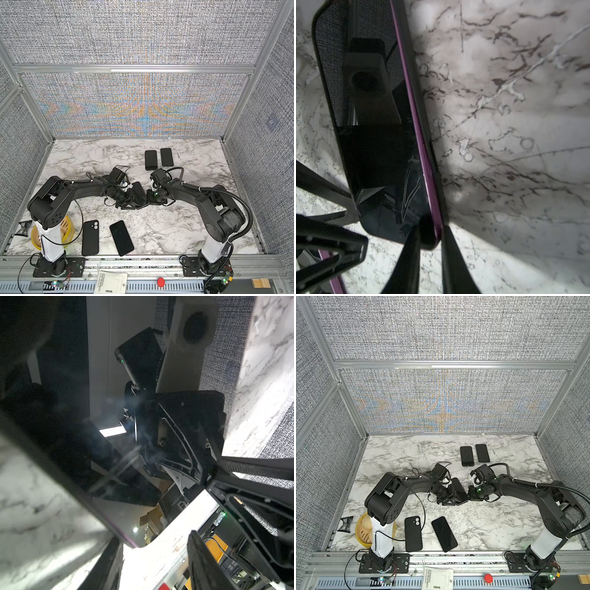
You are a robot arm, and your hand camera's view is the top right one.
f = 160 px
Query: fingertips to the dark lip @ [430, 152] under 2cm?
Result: Nope.
